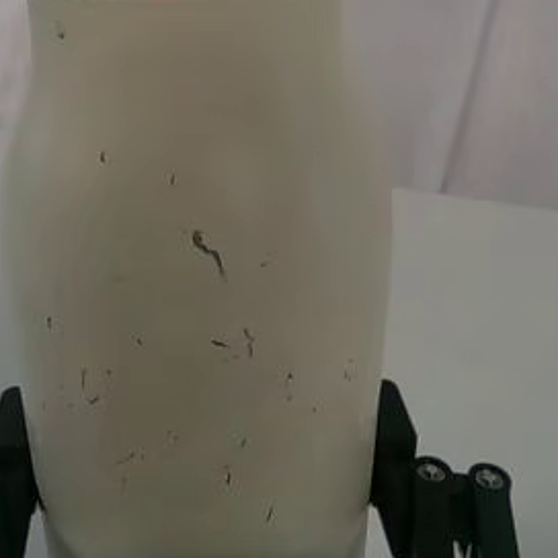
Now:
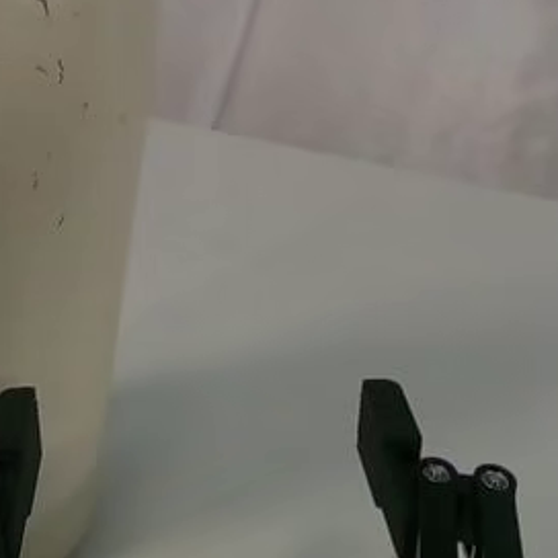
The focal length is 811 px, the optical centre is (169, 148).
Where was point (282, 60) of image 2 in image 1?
[523, 107]
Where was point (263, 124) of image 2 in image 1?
[505, 181]
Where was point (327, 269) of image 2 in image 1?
out of view
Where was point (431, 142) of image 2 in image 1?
out of view
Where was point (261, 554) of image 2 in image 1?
out of view
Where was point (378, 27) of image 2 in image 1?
out of view
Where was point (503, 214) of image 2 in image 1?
out of view
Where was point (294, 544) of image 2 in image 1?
out of view
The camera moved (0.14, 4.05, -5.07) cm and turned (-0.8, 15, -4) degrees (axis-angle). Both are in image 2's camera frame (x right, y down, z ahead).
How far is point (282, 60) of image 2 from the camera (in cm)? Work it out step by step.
In image 1: (523, 107)
Lens distortion: small
Without the rotation = (523, 107) rotated by (0.8, -15, 4) degrees = (294, 115)
Shift in y = 115 − 60 = 55 px
Pixels from centre = 115 − 148 = -33 px
Depth = (focal length × move down − pixels from centre × move ahead) ÷ shift = (811 × 4.05 − (-33) × (-5.07)) ÷ 55 = (3284.55 − 167.31) ÷ 55 = 3117.24 ÷ 55 = 56.7 cm
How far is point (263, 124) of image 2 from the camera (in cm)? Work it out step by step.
In image 1: (505, 181)
Lens distortion: small
Without the rotation = (505, 181) rotated by (0.8, -15, 4) degrees = (273, 182)
Shift in y = 182 − 124 = 58 px
Pixels from centre = 182 − 148 = 34 px
Depth = (focal length × move down − pixels from centre × move ahead) ÷ shift = (811 × 4.05 − 34 × (-5.07)) ÷ 58 = (3284.55 − (-172.38)) ÷ 58 = 3456.93 ÷ 58 = 59.6 cm
